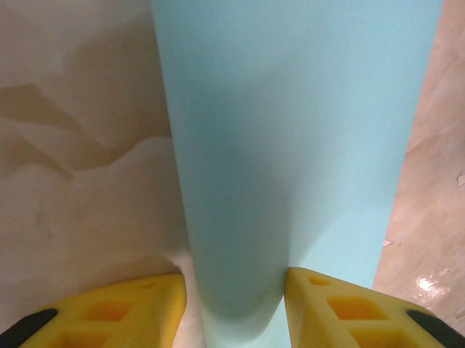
The left/right gap between the gripper fingers and the smooth turquoise expanse at <293, 94> measures 16 millimeters to the right.
In the gripper frame, the smooth turquoise expanse at <293, 94>'s up/down displacement from the approach line is 59 millimeters up.
The z-distance from the camera to the smooth turquoise expanse at <293, 94> is 74 millimeters.
